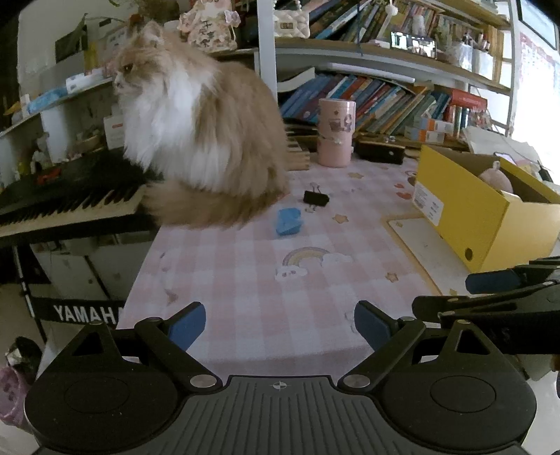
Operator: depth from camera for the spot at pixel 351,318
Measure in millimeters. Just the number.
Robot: 256
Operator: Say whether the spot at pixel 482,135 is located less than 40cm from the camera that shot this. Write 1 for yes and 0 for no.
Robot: 0
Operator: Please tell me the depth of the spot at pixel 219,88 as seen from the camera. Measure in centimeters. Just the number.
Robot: 34.5
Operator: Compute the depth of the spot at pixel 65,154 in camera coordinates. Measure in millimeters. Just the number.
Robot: 709
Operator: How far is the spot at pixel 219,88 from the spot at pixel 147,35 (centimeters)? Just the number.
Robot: 14.7
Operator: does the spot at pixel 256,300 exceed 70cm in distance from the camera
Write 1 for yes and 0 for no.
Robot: 0
